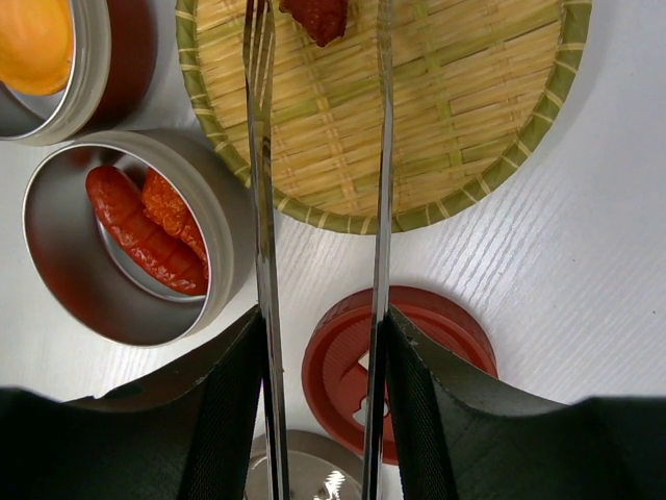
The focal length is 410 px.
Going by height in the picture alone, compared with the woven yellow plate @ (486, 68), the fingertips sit lower.
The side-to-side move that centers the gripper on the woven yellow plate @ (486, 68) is 7 centimetres to the right.
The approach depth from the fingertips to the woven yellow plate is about 9 centimetres.
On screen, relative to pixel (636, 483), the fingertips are higher.
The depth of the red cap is 25 centimetres.
